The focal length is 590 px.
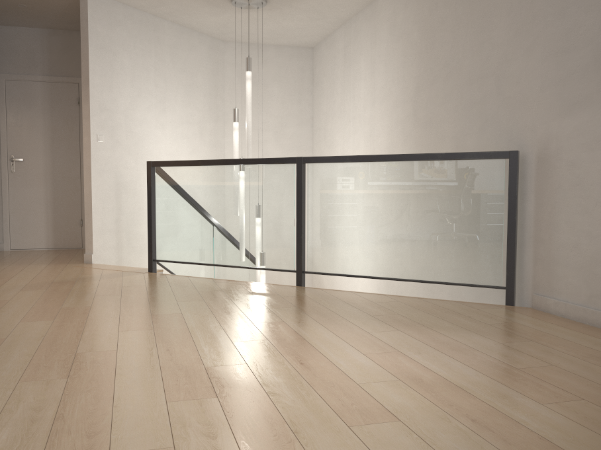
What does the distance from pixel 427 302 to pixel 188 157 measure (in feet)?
13.7

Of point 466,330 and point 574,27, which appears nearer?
point 466,330

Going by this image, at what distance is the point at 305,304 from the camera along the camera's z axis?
151 inches

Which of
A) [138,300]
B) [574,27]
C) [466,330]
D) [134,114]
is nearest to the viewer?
[466,330]

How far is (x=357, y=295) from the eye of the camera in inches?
164

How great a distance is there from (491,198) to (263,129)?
459 centimetres

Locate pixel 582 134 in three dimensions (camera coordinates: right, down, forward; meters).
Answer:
(1.59, -0.51, 3.32)

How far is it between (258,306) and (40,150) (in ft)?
15.5

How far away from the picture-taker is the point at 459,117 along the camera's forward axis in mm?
4541

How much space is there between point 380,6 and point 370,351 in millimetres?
4261

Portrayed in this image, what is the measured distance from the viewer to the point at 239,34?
7393 mm

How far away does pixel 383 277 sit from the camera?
424cm

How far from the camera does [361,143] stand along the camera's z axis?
645cm

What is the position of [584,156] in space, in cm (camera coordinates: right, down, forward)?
(160, -38, 330)

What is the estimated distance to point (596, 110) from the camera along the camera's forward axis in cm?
322

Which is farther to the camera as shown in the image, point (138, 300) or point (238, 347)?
point (138, 300)

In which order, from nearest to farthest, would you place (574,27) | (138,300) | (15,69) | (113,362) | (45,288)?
(113,362) → (574,27) → (138,300) → (45,288) → (15,69)

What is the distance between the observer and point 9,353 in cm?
267

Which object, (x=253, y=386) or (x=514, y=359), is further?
(x=514, y=359)

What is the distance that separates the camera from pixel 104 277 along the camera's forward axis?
501 cm

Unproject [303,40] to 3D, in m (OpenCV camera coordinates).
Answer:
(0.04, -2.41, 7.69)

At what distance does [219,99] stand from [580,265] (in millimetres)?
5418

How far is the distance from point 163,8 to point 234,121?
59.6 inches
